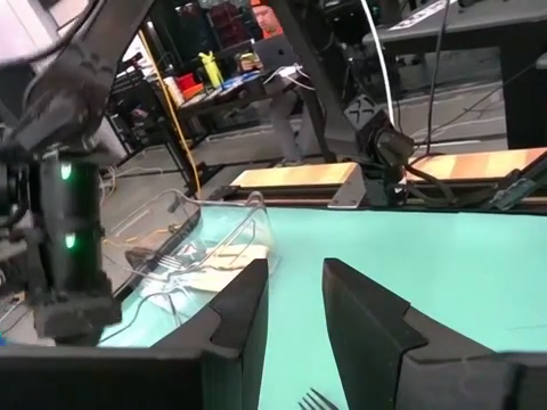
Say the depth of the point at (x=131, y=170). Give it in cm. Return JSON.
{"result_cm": 473.7}

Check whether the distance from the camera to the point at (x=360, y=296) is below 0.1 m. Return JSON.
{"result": true}

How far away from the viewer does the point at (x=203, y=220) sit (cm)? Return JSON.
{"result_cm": 72.7}

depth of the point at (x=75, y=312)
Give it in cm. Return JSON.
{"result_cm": 26.5}

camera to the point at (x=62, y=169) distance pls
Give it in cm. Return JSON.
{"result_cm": 29.8}

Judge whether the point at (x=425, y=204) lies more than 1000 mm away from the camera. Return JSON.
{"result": false}

